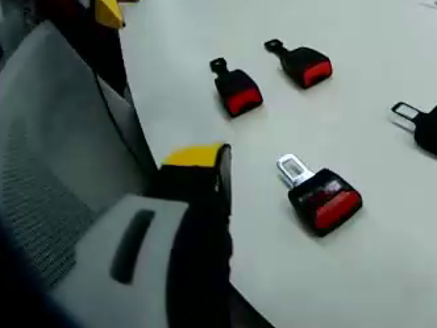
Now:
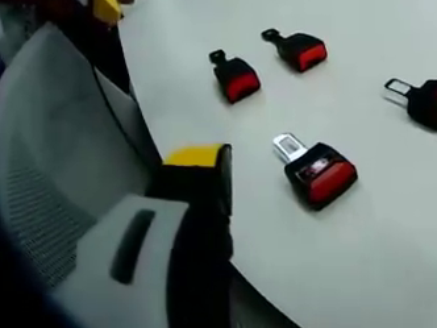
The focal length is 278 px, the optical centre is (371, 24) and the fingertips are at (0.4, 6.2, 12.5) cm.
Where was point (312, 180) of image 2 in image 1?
[317, 208]
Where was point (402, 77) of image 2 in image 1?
[409, 101]
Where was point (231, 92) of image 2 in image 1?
[231, 106]
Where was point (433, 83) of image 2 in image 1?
out of view
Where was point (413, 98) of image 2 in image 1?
[421, 123]
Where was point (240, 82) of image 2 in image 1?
[241, 96]
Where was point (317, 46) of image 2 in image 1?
[323, 63]
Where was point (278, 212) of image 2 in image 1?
[280, 236]
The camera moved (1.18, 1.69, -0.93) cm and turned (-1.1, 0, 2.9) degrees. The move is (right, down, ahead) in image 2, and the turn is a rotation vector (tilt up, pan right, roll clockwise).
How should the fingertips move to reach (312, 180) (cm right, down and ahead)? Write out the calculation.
Match in image 1: (317, 208)
Lens distortion: too large to triangulate
Depth by eye ≈ 18.8 cm
Right of the camera ≈ -4.5 cm
Down from the camera ≈ 12.1 cm
Offset = (right, down, depth) - fingertips = (-4.5, 12.1, 18.8) - (0.4, 6.2, 12.5) = (-4.9, 5.9, 6.3) cm
Between the fingers? no
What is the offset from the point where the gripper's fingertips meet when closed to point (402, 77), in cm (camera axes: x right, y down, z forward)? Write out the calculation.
Match in image 1: (409, 101)
Lens distortion: too large to triangulate
Depth by eye ≈ 34.4 cm
Right of the camera ≈ 3.9 cm
Down from the camera ≈ 6.7 cm
Offset = (right, down, depth) - fingertips = (3.9, 6.7, 34.4) - (0.4, 6.2, 12.5) = (3.5, 0.5, 21.9) cm
Between the fingers? no
